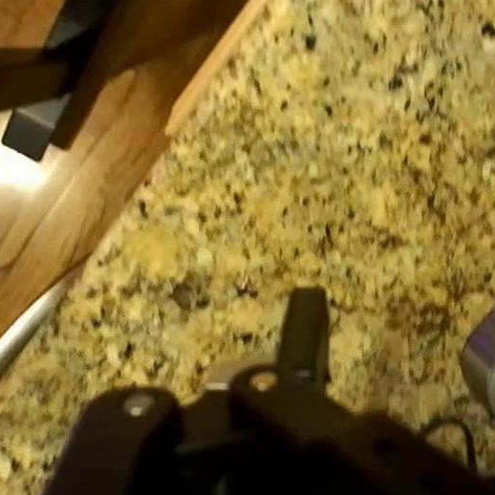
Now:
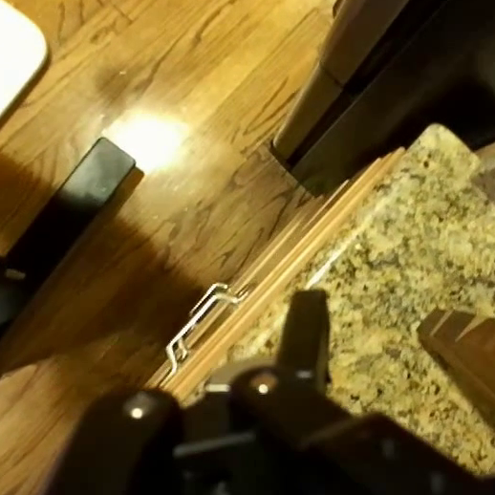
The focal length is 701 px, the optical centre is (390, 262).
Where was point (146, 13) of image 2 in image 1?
out of view
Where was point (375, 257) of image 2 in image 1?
out of view
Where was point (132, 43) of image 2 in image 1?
out of view
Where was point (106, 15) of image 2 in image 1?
out of view
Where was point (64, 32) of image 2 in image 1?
out of view
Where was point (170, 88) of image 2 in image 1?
out of view
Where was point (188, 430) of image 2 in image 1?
on the gripper
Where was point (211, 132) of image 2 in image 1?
out of view
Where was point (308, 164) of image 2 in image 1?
out of view
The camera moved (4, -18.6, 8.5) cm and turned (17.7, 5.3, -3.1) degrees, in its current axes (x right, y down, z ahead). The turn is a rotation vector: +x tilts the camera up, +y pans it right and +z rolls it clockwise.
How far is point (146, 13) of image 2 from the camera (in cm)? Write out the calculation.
In image 1: out of view, so can't triangulate
Depth ≈ 148.4 cm
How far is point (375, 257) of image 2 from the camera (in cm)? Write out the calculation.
In image 1: out of view, so can't triangulate
Depth ≈ 57.8 cm
